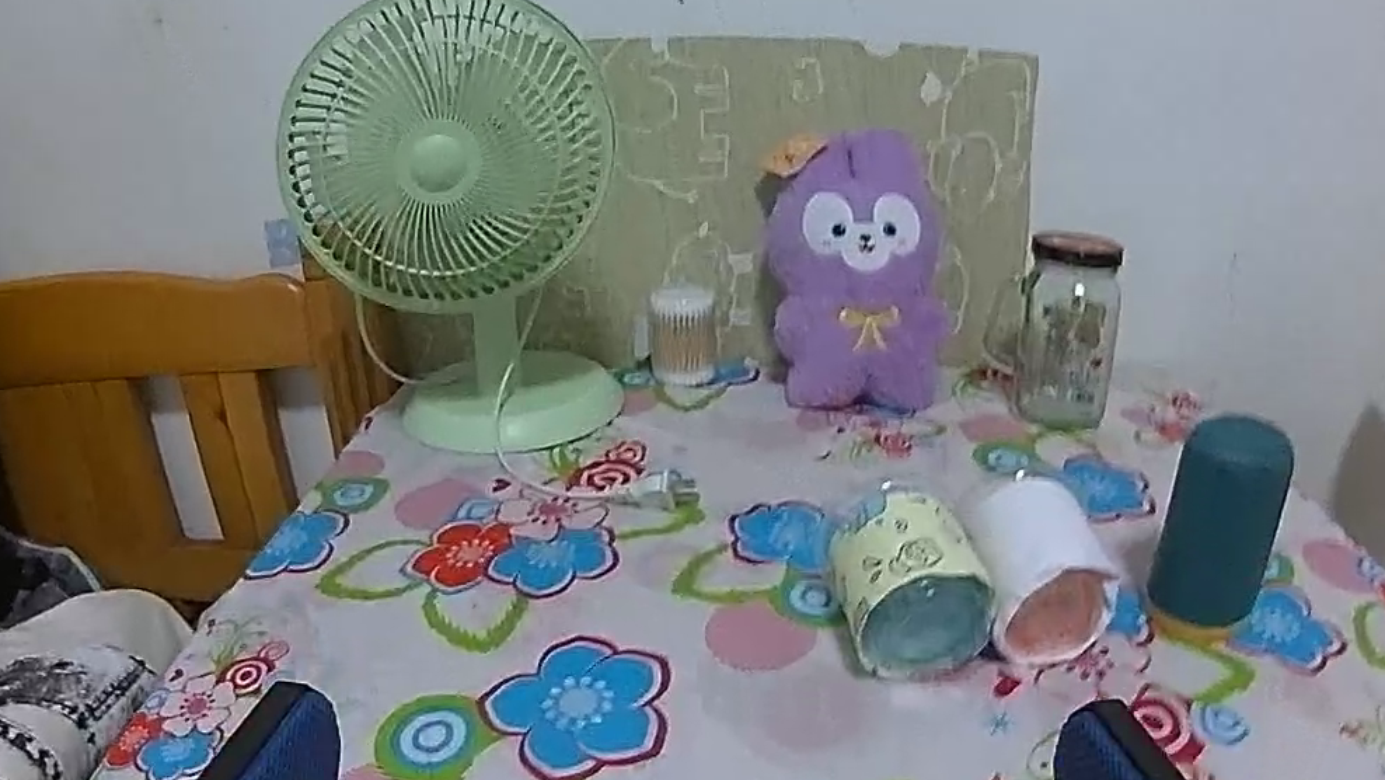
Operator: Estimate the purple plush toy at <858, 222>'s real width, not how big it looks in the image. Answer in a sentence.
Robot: It measures about 12 centimetres.
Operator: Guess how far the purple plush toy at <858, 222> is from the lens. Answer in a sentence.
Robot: It's about 63 centimetres away.
